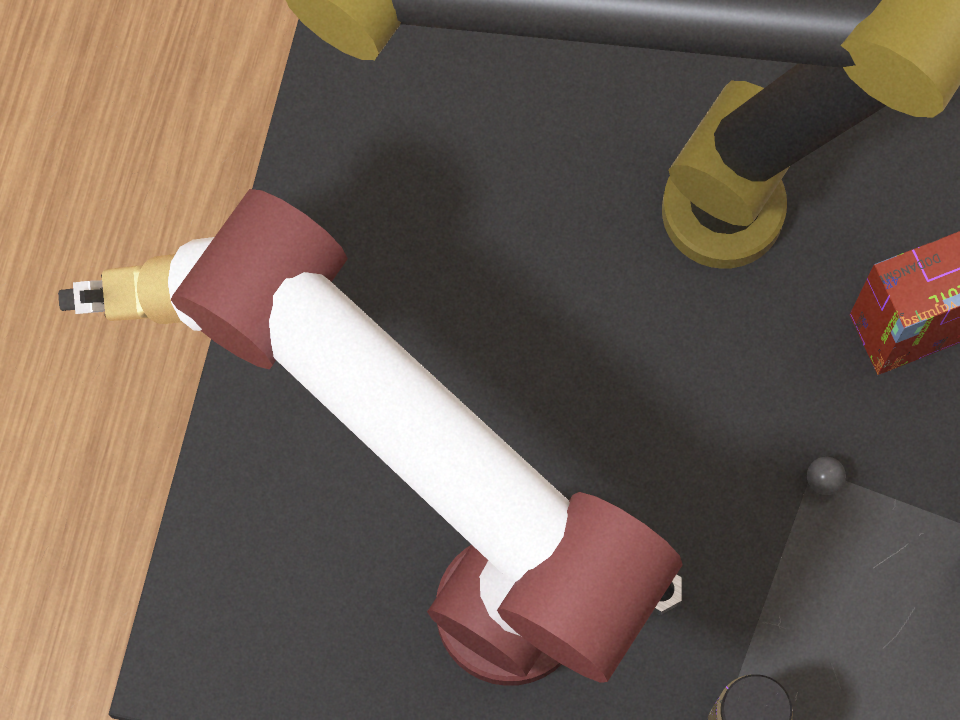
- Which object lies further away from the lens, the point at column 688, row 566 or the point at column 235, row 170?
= point at column 235, row 170
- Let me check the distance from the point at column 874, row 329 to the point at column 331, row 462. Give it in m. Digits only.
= 0.54
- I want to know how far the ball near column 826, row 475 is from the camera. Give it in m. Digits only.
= 2.36
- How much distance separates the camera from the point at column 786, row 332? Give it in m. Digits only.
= 2.44
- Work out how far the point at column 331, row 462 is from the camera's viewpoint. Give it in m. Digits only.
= 2.40
